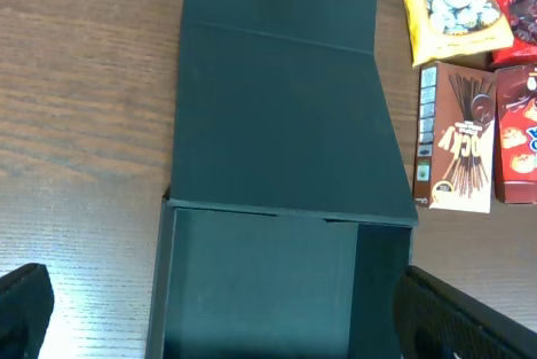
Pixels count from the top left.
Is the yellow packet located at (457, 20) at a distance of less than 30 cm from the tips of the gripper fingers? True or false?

False

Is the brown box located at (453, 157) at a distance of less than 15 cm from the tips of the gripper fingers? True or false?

False

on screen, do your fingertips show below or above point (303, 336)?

Above

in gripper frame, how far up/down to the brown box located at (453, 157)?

Down: 9.5 cm

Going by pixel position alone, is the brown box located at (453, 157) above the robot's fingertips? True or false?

True

